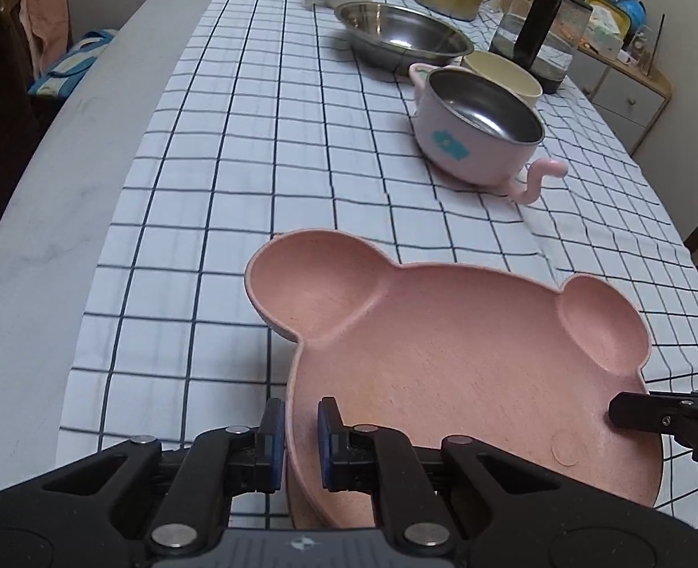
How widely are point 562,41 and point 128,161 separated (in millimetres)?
629

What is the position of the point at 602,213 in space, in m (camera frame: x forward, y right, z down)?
(0.443, 0.303, -0.085)

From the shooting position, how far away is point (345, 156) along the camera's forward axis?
14.75 inches

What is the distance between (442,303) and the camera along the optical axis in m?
0.212

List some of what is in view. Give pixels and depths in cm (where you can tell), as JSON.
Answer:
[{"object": "glass kettle", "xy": [540, 27]}, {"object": "handle", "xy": [533, 182], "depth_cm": 34.8}, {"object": "cream bowl", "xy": [502, 74], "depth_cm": 51.1}, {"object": "checked tablecloth", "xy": [282, 163], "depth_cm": 34.9}, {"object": "wide steel bowl", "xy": [401, 34], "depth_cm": 54.5}, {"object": "pink bear-shaped plate", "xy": [450, 358], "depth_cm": 20.6}]

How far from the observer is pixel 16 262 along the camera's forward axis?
0.240m

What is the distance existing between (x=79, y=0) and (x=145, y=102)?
38.63 inches

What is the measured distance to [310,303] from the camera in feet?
0.631

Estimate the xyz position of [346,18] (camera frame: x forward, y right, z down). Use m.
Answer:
(0.499, 0.006, -0.355)

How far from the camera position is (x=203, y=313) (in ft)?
0.839

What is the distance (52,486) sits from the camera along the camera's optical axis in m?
0.062

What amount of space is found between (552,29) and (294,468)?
2.214 ft

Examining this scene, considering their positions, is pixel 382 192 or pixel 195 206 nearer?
pixel 195 206

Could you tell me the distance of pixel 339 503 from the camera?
5.67 inches

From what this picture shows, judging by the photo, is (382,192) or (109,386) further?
(382,192)

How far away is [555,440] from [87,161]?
0.393 m

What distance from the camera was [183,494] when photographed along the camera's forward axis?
6.6 centimetres

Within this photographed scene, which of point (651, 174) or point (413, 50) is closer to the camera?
point (413, 50)
